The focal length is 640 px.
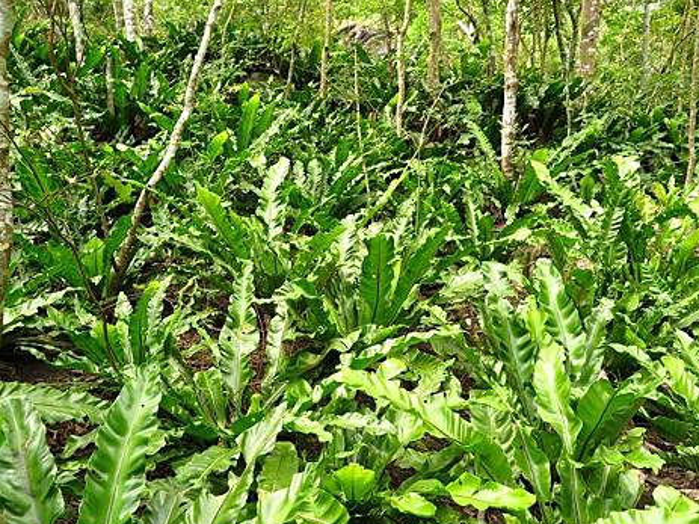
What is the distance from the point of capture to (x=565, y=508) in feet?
6.88

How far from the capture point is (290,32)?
430 inches

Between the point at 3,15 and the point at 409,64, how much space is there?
7864 mm

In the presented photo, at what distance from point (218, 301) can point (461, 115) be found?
477 cm

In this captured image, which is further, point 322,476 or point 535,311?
point 535,311

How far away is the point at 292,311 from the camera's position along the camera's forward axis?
3084 mm

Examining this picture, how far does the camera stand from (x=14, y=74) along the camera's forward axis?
255 inches

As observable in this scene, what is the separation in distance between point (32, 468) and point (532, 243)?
10.7 feet

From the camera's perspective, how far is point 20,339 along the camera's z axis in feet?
9.76

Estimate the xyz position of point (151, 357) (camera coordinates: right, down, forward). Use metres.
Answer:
(-0.79, 0.38, 2.56)

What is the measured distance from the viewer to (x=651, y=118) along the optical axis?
8326 mm

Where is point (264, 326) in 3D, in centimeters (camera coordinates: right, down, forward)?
(-46, 35, 346)

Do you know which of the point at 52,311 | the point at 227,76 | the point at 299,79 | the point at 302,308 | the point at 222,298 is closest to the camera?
the point at 52,311

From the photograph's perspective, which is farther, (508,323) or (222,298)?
(222,298)

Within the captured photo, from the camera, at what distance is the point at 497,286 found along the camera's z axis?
3040 mm

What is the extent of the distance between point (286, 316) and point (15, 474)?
4.69 ft

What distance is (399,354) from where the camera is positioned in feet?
9.30

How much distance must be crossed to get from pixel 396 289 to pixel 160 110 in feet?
13.4

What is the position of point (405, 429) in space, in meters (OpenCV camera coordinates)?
(0.19, 0.56, 2.14)

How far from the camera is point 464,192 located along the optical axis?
5332mm

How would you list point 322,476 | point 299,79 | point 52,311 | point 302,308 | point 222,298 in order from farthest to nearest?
1. point 299,79
2. point 222,298
3. point 302,308
4. point 52,311
5. point 322,476

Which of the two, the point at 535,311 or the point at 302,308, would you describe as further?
the point at 302,308

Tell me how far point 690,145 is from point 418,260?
11.3 feet
